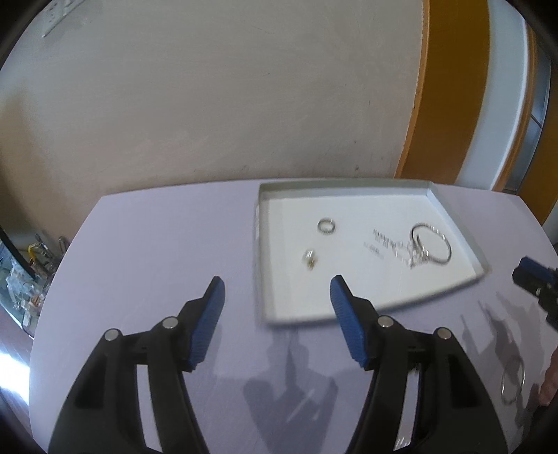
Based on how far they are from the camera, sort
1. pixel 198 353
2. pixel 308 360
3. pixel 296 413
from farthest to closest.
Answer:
pixel 308 360, pixel 296 413, pixel 198 353

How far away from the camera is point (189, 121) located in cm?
28.3

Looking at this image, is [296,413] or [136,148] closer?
[296,413]

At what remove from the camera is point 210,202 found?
1.017 ft

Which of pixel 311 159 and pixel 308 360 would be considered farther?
pixel 311 159

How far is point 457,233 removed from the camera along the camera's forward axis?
24.6 cm

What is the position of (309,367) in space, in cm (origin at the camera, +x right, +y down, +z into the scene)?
(2.7, 11.9, 15.7)

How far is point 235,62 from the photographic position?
223mm

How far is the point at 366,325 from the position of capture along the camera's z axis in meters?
0.074

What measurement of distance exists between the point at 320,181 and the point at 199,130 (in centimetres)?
20.4

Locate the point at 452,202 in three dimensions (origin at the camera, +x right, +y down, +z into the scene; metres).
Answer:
(0.336, -0.052, 0.310)

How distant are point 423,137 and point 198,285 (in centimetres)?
40.8

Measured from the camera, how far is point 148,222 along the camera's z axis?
11.24 inches

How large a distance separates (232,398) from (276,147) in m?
0.335

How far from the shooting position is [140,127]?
0.906 ft

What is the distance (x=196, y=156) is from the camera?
0.330 metres

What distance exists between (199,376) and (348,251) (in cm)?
20.8

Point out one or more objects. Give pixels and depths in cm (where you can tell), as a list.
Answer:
- table [157, 244]: 25.4 cm
- small earring [309, 260]: 23.2 cm
- silver bangle [432, 243]
- shallow white tray [276, 307]: 19.7 cm
- beige wall [209, 105]: 26.8 cm
- silver ring [326, 225]
